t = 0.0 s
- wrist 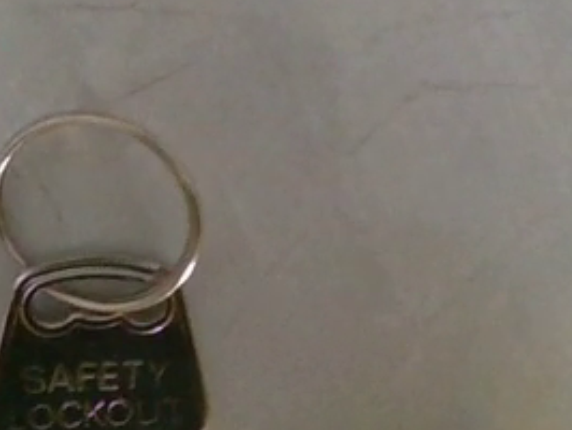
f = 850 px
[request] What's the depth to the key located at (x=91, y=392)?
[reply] From where the picture was taken, the key located at (x=91, y=392) is about 8.9 cm away.
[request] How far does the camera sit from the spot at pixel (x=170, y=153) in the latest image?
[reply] Relative to the camera, the spot at pixel (x=170, y=153) in the latest image sits at a depth of 8.7 cm.
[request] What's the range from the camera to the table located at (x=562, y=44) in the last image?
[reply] Looking through the camera, the table located at (x=562, y=44) in the last image is about 9.1 cm away.
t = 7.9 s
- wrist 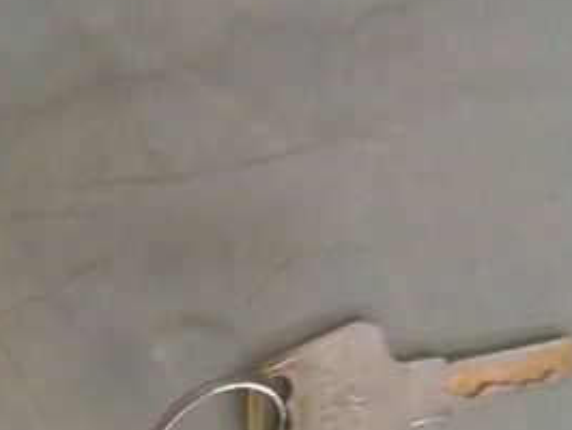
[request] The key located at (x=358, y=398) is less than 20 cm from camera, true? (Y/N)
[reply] Y.
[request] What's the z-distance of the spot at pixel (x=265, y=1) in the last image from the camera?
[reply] The range from the camera to the spot at pixel (x=265, y=1) in the last image is 10.8 cm.
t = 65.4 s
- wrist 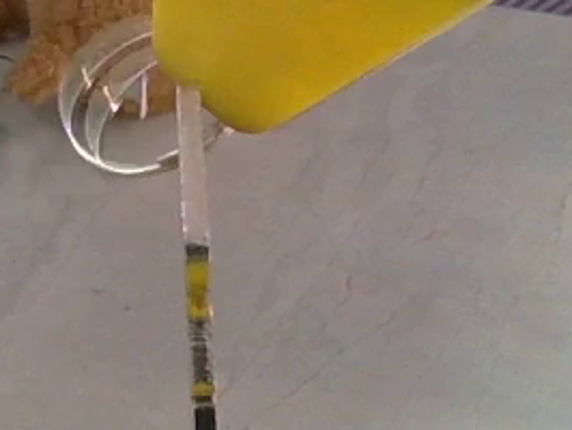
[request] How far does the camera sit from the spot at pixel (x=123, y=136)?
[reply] Seen from the camera, the spot at pixel (x=123, y=136) lies at a depth of 46.1 cm.
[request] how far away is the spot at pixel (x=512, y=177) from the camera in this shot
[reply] The camera's distance to the spot at pixel (x=512, y=177) comes out to 42.2 cm.
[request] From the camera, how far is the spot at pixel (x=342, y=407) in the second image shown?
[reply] The spot at pixel (x=342, y=407) in the second image shown appears at a camera distance of 12.6 cm.
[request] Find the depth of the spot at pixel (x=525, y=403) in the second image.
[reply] The distance from the camera to the spot at pixel (x=525, y=403) in the second image is 13.5 cm.
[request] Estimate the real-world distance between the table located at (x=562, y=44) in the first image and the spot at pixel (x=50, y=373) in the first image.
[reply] Going straight from the table located at (x=562, y=44) in the first image to the spot at pixel (x=50, y=373) in the first image covers 6.4 cm.
